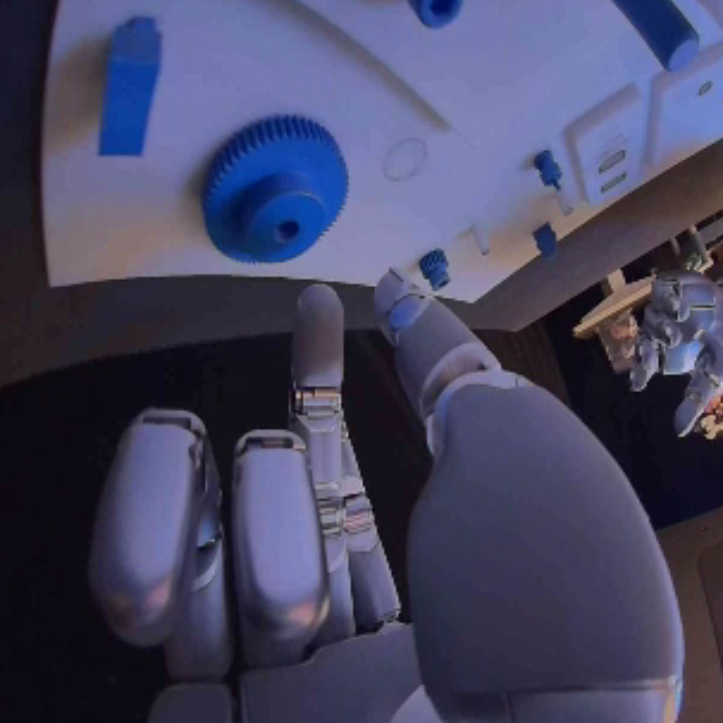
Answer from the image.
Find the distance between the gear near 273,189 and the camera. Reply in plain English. Measured from the camera, the gear near 273,189 is 4.5 in away.
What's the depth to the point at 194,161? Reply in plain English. From the look of it, the point at 194,161 is 4.2 in from the camera.
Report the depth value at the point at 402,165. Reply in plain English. Relative to the camera, the point at 402,165 sits at a depth of 6.1 in.
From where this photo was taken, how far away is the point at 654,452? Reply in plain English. The point at 654,452 has a depth from the camera of 79.2 in.
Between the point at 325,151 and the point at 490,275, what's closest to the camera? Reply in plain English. Measured from the camera, the closer of the point at 325,151 and the point at 490,275 is the point at 325,151.
